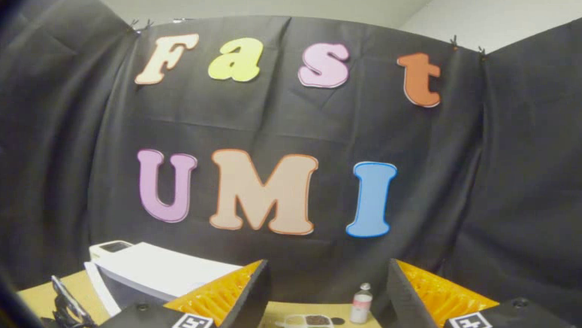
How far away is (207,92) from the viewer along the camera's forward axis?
87.9 centimetres

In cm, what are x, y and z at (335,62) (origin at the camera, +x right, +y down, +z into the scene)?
(16.2, -45.3, 86.2)

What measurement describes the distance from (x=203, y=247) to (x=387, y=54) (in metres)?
1.14

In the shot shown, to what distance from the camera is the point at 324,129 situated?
85.5 cm

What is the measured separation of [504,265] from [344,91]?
946 mm

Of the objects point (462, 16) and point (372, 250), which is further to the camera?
point (462, 16)

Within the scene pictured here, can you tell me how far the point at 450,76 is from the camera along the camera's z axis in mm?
804

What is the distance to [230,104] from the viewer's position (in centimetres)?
87.0

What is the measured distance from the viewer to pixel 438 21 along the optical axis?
1.22 meters

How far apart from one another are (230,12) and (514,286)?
3.01 metres

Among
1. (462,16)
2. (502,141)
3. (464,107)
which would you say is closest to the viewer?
(502,141)

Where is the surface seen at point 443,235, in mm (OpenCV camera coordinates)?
(600, 333, 787)

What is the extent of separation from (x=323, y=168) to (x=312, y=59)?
485 millimetres

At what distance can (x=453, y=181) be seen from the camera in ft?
2.58

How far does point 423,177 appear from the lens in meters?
0.81

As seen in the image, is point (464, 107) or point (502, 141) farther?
point (464, 107)

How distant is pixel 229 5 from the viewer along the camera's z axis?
1.83 m

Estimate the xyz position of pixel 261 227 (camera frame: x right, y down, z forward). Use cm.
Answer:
(-11.1, 25.8, 84.1)

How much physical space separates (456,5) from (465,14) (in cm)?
19.8

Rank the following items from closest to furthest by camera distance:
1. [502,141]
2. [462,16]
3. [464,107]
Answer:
[502,141] → [464,107] → [462,16]

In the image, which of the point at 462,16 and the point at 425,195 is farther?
the point at 462,16

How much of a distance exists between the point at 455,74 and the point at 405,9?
1.41m

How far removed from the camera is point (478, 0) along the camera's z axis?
781 mm
